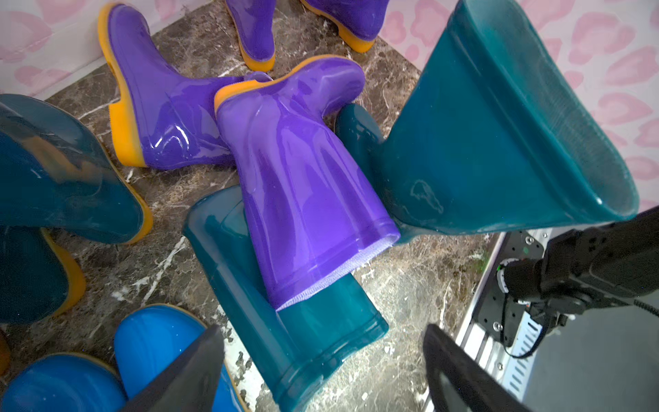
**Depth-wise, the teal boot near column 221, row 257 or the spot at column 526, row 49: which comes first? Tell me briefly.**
The nearer one is the spot at column 526, row 49.

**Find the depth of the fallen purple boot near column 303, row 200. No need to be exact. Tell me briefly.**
It's 235 millimeters away.

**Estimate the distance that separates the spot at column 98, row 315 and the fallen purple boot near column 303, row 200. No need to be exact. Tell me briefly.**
About 299 millimeters apart.

